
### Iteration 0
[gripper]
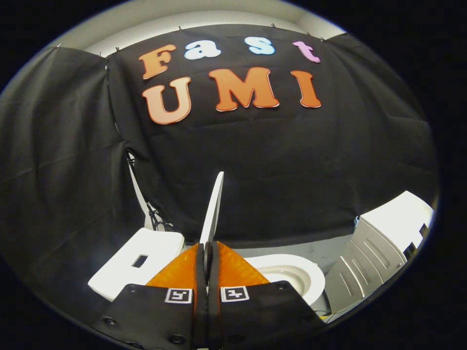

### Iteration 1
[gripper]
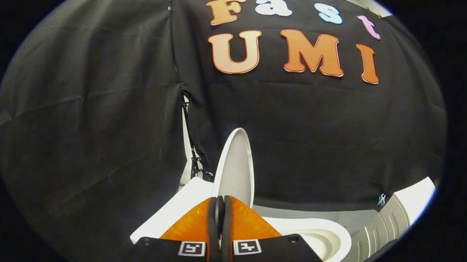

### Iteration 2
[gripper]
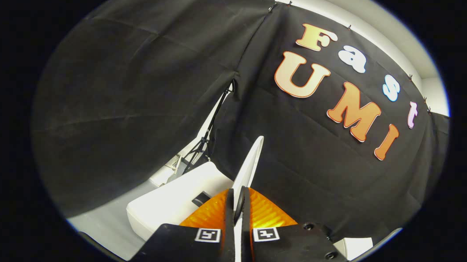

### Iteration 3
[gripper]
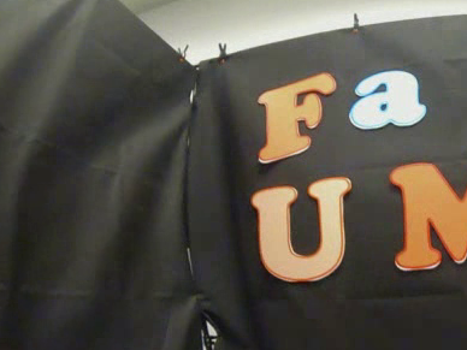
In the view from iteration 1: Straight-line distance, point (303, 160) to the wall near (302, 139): 16.9 centimetres.
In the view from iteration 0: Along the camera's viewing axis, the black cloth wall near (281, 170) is 98.4 centimetres out.
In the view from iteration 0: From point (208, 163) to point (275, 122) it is 51.0 centimetres.
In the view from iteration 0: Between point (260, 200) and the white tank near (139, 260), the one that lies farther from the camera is point (260, 200).
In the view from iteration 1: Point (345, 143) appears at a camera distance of 84.0 centimetres.
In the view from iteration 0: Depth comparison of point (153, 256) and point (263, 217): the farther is point (263, 217).
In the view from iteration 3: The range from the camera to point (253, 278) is 125.8 centimetres.
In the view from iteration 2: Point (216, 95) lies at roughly 96.5 centimetres from the camera.
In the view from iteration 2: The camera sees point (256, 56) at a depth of 93.9 centimetres.
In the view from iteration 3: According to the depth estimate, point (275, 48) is 156.7 centimetres from the camera.
